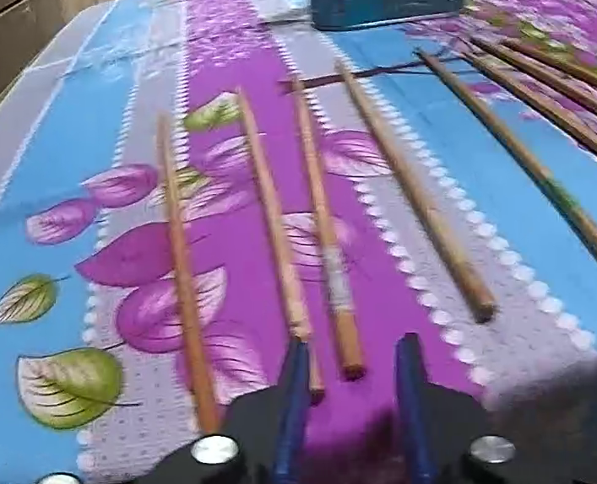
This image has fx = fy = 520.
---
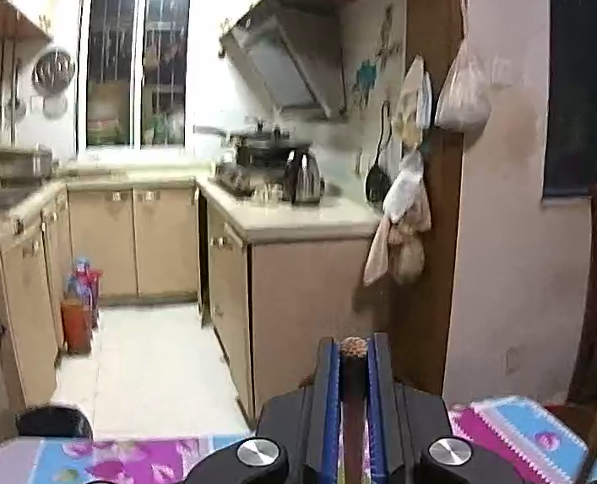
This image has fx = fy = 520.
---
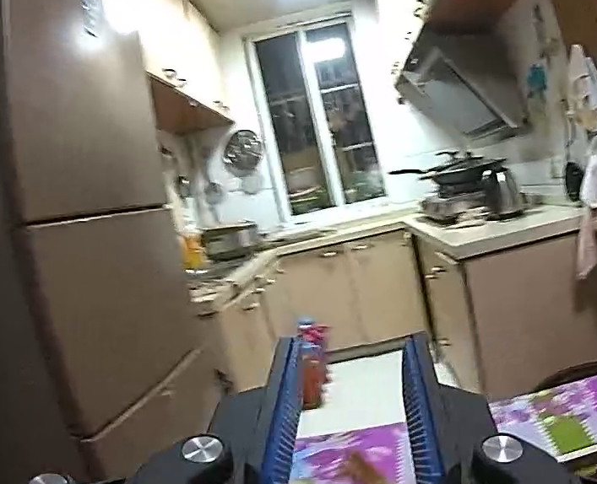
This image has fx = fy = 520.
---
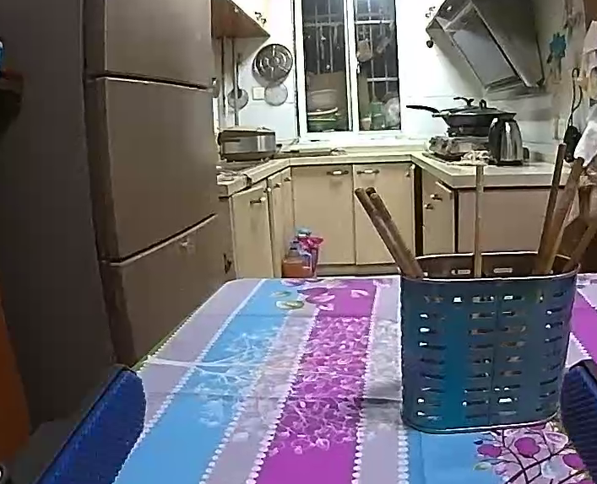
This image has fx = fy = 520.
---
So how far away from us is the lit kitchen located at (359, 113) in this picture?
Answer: Seen from the camera, the lit kitchen located at (359, 113) lies at a depth of 369.5cm.
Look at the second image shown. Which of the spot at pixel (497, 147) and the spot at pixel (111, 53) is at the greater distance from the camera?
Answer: Looking at the spot at pixel (497, 147) and the spot at pixel (111, 53), the one further back is the spot at pixel (111, 53).
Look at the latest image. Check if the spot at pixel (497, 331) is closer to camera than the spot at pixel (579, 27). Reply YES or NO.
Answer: YES
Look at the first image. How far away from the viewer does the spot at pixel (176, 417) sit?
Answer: Relative to the camera, the spot at pixel (176, 417) sits at a depth of 14.7cm.
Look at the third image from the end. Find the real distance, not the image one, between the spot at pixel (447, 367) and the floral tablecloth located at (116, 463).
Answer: The segment joining the spot at pixel (447, 367) and the floral tablecloth located at (116, 463) has a length of 129.7cm.
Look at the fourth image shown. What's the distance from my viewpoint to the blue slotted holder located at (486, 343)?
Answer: Along the camera's viewing axis, the blue slotted holder located at (486, 343) is 39.9cm out.
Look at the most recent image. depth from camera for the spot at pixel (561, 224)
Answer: From the lens, the spot at pixel (561, 224) is about 42.4cm away.
